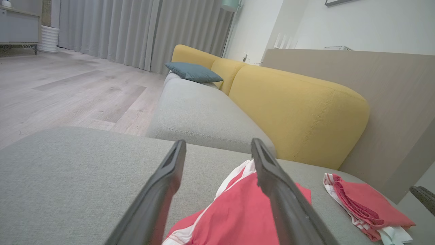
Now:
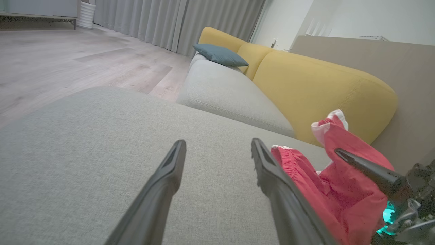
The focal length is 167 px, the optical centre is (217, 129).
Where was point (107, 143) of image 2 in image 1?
[42, 222]
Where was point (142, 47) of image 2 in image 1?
[112, 68]
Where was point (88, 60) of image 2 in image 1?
[50, 87]
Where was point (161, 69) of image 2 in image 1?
[134, 90]
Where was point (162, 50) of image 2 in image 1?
[135, 70]
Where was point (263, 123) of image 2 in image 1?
[243, 143]
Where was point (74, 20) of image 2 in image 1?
[35, 45]
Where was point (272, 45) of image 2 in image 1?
[244, 59]
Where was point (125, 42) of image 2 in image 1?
[93, 64]
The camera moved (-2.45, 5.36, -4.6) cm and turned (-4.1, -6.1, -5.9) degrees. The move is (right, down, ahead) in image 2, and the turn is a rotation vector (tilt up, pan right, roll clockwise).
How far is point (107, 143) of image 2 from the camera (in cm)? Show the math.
Same point in image 1: (42, 222)
Lens distortion: too large to triangulate
Depth: about 25.7 cm
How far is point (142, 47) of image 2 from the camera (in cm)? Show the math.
Same point in image 1: (112, 68)
Lens distortion: small
Without the rotation = (112, 68) rotated by (4.1, 6.1, 5.9) degrees = (140, 49)
Shift in x = 140 - 142 = -2 px, too small to triangulate
Depth: about 277.4 cm
